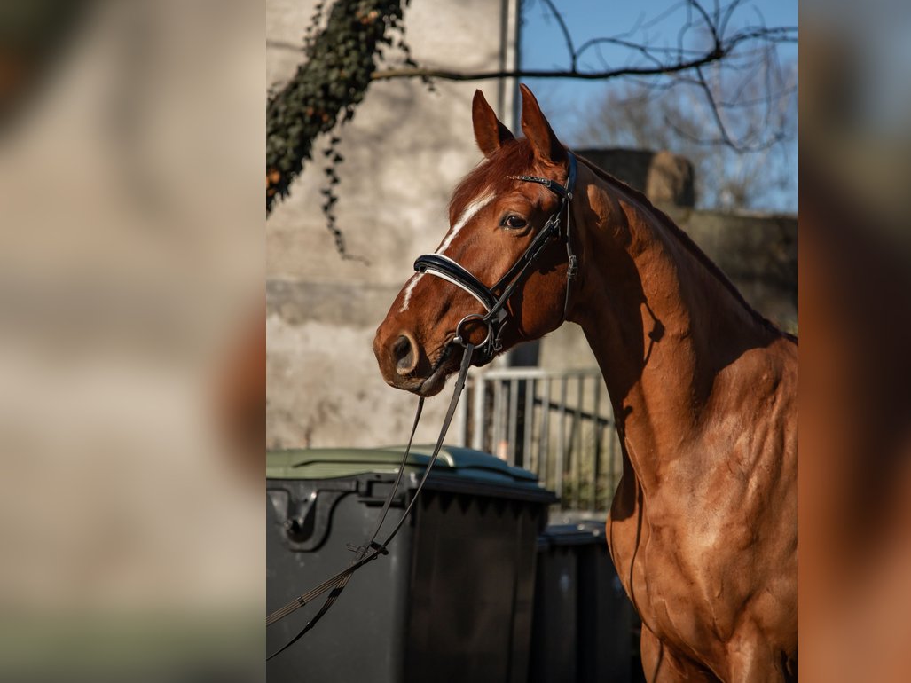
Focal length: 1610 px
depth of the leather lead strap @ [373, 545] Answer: It's roughly 3.75 m from the lens.
